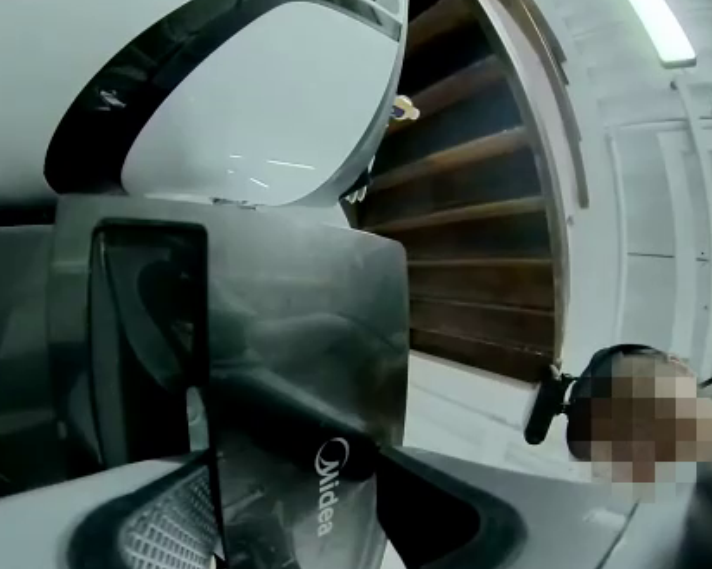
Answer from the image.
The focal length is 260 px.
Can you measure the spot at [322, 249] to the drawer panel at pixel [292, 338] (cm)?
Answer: 3.2 centimeters.
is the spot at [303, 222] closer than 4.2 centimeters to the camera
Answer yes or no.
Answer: No.
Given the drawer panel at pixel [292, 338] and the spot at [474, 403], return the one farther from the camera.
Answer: The spot at [474, 403].
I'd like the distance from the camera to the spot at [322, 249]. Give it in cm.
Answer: 9.0 centimeters.
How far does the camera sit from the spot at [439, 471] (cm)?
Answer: 6.5 centimeters.
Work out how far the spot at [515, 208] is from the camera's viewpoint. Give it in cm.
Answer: 113.1 centimeters.
